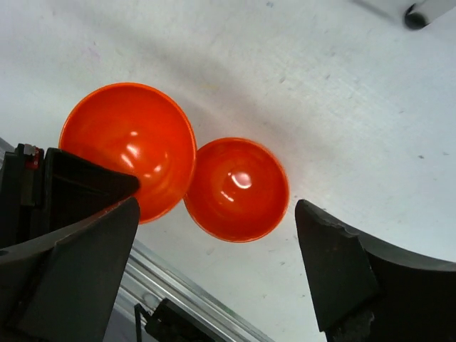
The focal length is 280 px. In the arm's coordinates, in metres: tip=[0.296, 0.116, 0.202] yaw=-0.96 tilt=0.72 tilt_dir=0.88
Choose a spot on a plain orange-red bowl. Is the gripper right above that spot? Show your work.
Plain orange-red bowl: pixel (125, 127)
Where the gripper would land: (256, 163)
Error right in the image: about -0.110 m
Error up in the image: about 0.038 m
Image right, in the arm's axes = (cos(yaw), sin(yaw)) = (cos(-0.96), sin(-0.96)) = (0.574, -0.819)
Image up, in the arm's axes = (-sin(yaw), cos(yaw)) = (0.819, 0.574)
Move = error right * image right + error up * image up = -0.110 * (0.574, -0.819) + 0.038 * (0.819, 0.574) = (-0.032, 0.112) m
Target = tip + move = (0.296, 0.116) + (-0.032, 0.112) = (0.264, 0.228) m
Distance to move = sqrt((-0.032)^2 + 0.112^2) = 0.116 m
Lined up (within 0.02 m)? 0.116 >= 0.02, so no
